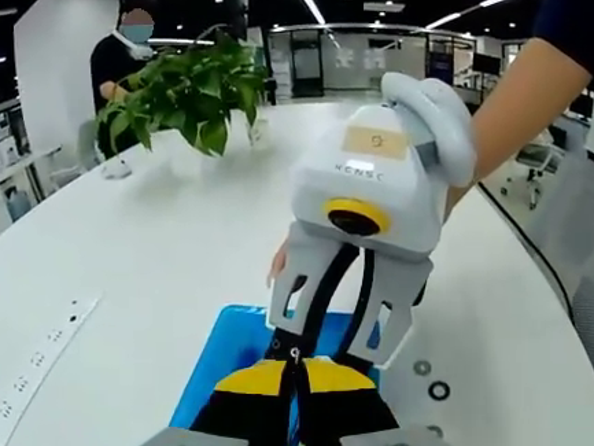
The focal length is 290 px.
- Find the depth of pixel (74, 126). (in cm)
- around 213.3 cm
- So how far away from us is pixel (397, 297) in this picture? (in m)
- around 0.149 m
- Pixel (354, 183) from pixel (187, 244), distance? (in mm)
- around 344 mm
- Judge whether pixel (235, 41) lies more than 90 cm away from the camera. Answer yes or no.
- no
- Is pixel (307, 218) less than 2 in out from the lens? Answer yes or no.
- no
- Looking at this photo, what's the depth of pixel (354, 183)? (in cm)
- around 10.9 cm
